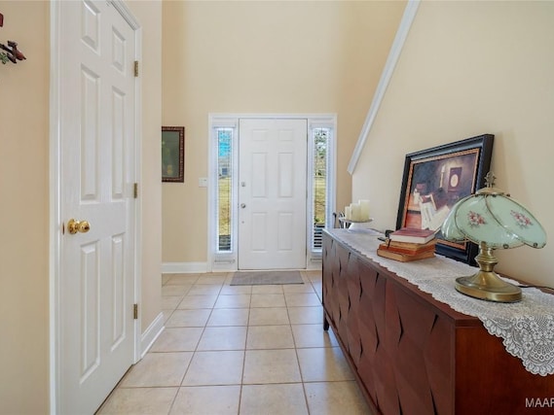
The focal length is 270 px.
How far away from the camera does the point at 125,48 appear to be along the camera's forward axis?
1.54 meters

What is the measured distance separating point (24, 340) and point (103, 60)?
4.10 ft

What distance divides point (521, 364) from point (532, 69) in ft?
2.99

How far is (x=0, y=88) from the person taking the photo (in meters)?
0.82

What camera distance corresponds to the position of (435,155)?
1.34 metres

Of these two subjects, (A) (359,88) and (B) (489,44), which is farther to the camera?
(A) (359,88)

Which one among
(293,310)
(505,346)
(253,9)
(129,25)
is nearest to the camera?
(505,346)

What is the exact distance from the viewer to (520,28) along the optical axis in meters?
0.95

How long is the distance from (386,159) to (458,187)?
76cm

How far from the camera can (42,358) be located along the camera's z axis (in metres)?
0.98

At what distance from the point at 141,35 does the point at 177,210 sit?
7.23ft

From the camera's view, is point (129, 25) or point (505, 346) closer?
point (505, 346)

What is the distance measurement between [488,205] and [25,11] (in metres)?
1.56

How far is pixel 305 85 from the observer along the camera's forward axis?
140 inches

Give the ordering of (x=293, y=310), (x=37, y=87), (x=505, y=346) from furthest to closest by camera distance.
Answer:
(x=293, y=310)
(x=37, y=87)
(x=505, y=346)

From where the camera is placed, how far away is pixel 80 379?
1162 mm

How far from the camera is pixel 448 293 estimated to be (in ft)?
2.45

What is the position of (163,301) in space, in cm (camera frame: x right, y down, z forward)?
(-111, 92, 261)

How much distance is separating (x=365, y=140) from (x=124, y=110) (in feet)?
5.71

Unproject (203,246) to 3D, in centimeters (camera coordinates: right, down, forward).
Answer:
(-98, 52, 356)

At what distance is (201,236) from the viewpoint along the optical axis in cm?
356

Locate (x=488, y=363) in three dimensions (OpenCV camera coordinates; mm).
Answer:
(497, 367, 635)

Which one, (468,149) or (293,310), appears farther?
(293,310)
